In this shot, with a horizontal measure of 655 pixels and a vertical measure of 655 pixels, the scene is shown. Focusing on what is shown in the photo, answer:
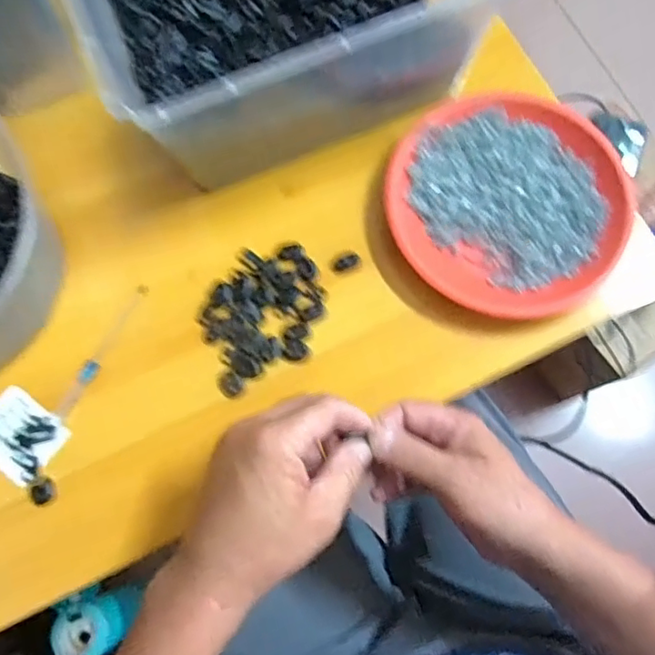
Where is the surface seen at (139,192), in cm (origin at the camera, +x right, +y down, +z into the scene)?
(-15.5, -11.2, 47.4)

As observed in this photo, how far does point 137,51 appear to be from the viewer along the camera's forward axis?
18.30 inches

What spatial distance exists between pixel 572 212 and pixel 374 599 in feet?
1.203

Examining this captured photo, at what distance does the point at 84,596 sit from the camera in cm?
67.7

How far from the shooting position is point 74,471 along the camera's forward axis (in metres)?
0.432

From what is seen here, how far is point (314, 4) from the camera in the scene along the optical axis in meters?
0.494

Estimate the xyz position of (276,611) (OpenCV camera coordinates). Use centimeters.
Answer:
(-4.1, 23.3, 48.2)

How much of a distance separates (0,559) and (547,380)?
0.801 meters

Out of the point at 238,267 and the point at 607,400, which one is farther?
the point at 607,400

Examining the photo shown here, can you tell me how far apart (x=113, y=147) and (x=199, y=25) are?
0.149 meters

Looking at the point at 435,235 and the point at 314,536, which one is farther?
the point at 435,235

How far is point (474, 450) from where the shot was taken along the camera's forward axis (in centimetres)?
35.5

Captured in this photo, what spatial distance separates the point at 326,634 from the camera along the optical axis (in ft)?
1.550

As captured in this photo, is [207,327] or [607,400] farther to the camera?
[607,400]

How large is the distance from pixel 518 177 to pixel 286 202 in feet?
0.640

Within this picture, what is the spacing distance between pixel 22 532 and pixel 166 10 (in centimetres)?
44.0

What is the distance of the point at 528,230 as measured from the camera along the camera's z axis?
1.479 ft

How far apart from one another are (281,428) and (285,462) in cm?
1.8

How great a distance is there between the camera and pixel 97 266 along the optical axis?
0.476m

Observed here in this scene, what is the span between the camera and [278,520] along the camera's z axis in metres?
0.309

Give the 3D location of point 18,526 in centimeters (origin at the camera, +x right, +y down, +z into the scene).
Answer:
(-21.6, 13.9, 41.9)

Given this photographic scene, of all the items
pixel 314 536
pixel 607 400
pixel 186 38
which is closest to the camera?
pixel 314 536

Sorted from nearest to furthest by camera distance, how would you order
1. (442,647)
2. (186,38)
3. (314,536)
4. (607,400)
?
(314,536), (442,647), (186,38), (607,400)
